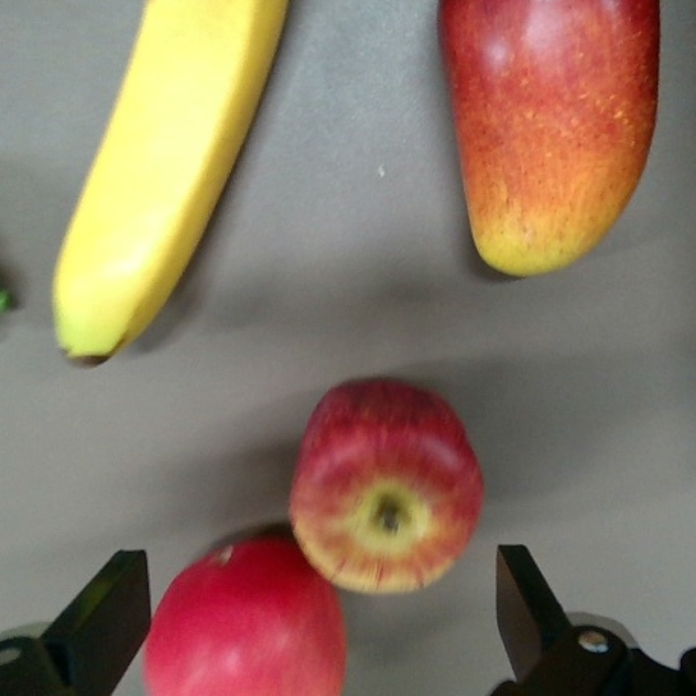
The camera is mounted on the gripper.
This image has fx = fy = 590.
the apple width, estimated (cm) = 6.2
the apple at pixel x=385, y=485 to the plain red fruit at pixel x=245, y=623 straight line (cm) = 7.6
